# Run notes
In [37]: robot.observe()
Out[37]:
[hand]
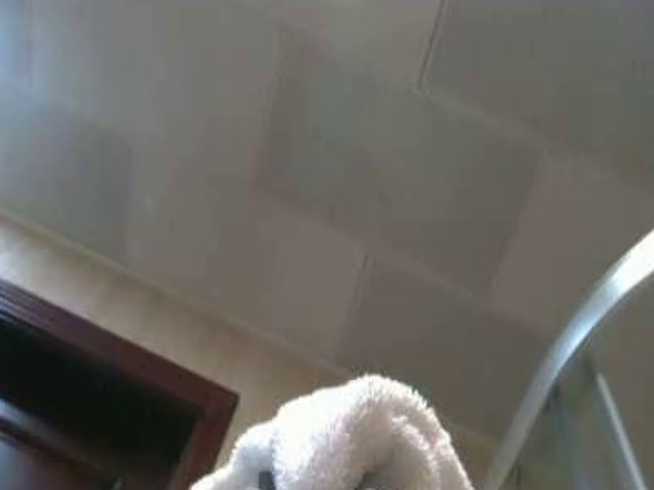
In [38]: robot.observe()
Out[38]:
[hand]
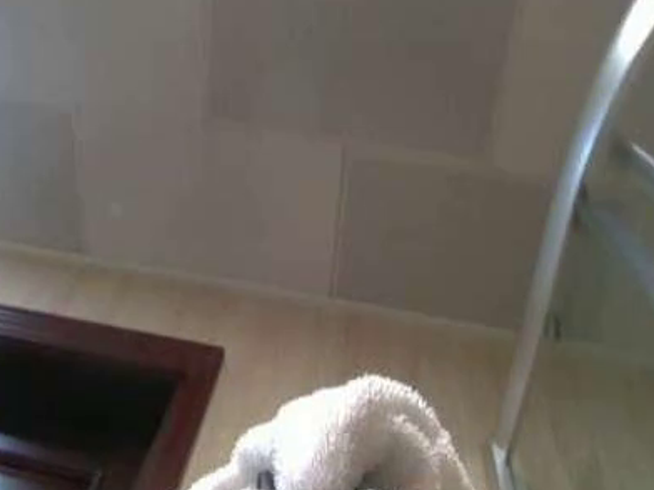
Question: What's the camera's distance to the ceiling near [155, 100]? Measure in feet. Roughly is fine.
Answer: About 4 feet

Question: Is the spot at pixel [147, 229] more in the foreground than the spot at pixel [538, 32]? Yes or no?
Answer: No

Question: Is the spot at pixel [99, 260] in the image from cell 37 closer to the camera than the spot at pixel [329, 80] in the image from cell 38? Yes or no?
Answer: No

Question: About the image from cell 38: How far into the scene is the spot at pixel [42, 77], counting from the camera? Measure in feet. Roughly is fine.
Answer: About 4 feet

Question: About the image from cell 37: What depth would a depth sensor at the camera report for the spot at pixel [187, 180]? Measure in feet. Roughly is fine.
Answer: About 4 feet

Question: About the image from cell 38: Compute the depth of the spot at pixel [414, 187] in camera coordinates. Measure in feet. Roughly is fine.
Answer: About 4 feet

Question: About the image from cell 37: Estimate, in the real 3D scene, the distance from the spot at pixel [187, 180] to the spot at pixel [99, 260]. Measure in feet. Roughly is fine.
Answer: About 1 foot

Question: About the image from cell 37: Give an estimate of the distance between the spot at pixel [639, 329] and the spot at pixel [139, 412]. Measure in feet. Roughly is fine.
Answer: About 4 feet

